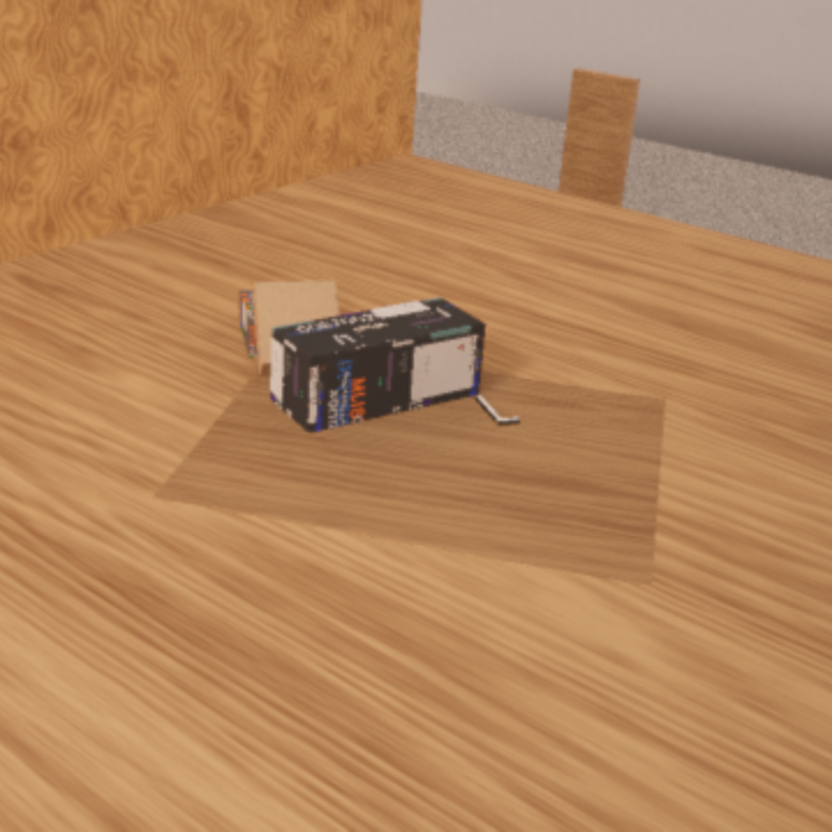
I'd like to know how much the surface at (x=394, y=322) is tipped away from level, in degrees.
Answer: 0
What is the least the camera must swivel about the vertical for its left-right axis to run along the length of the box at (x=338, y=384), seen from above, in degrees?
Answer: 33
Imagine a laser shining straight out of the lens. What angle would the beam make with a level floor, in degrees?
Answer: 26
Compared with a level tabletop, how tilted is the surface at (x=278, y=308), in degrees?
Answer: 40
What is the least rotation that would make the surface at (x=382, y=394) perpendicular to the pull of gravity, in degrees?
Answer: 90
